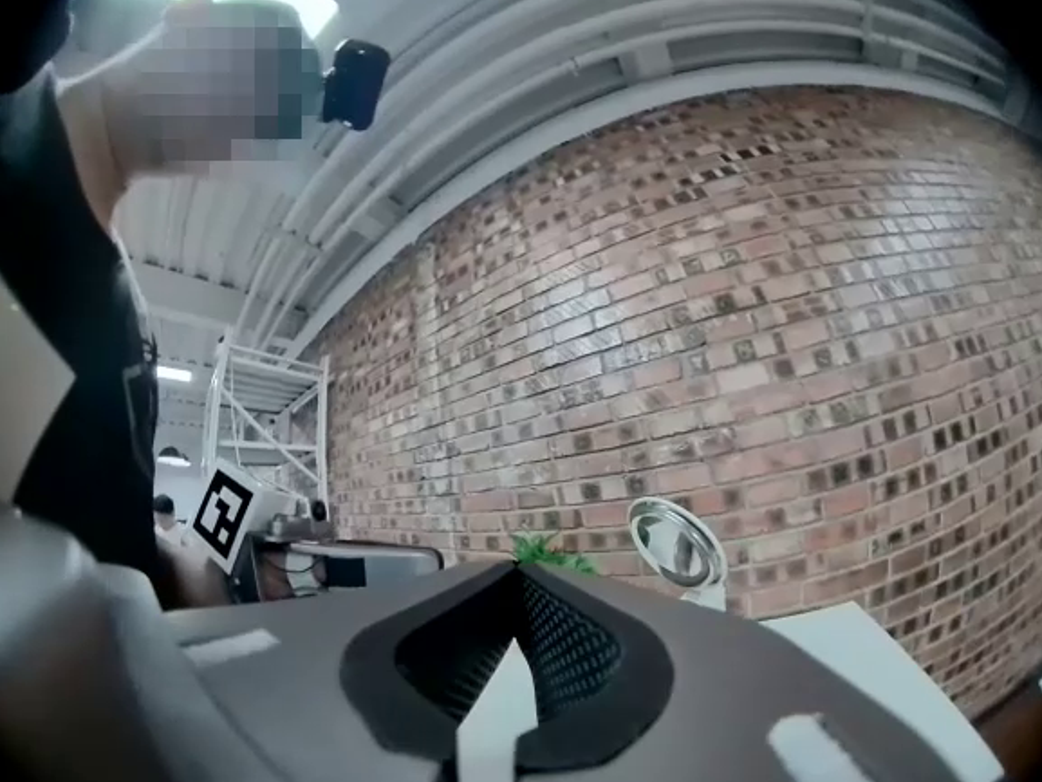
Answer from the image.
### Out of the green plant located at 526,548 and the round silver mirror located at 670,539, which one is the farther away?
green plant

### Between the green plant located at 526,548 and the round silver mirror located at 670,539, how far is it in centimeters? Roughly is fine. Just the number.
35

